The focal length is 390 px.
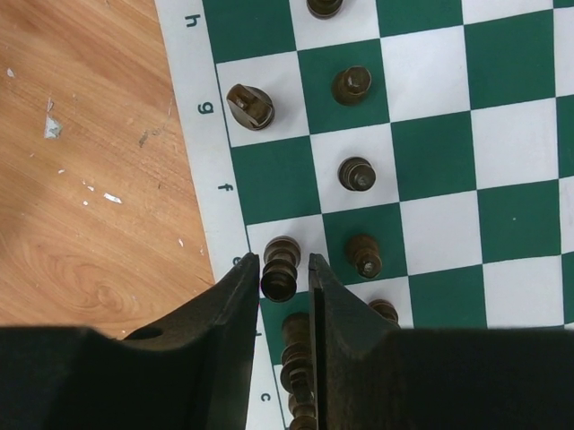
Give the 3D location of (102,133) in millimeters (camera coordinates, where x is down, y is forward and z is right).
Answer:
(-38, 181, -85)

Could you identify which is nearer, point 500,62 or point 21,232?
point 500,62

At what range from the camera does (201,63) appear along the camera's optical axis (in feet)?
0.567

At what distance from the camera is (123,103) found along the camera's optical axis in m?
0.178

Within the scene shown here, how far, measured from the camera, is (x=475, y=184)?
0.179 meters

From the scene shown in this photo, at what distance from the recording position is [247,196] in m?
0.184

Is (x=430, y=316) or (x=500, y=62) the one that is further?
(x=430, y=316)

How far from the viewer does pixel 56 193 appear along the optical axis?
0.614 feet

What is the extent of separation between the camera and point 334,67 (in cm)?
17.1

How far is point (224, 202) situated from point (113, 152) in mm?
57

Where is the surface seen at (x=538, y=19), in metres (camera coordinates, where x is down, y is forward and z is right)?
(-0.087, 0.165, 0.111)

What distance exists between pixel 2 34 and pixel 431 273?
0.744 feet

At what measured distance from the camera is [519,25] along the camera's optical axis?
16.5 centimetres

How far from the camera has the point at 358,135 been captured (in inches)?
6.95

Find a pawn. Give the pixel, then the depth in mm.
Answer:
(364, 255), 163 mm

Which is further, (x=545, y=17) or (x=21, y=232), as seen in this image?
(x=21, y=232)

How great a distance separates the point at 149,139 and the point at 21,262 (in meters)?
0.090

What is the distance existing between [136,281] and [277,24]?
0.456 ft
